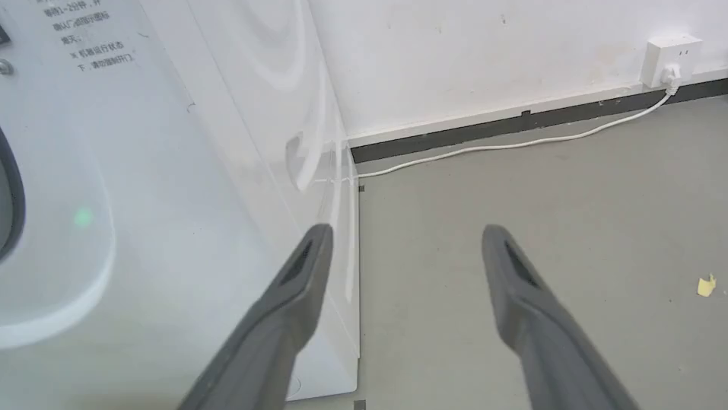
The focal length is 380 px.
1. How much distance separates the camera from the notice? Reply in plain English.
The camera is 7.2 in from the notice.
2. Give the pixel coordinates of the washing machine.
(165,173)
3. Looking at this photo, is the spot at (212,170) or the spot at (363,133) farther from where the picture was taken? Reply in plain English.
The spot at (363,133).
4. I want to know how far the spot at (713,87) is from the camera. Reply in plain English.
Roughly 29.5 in.
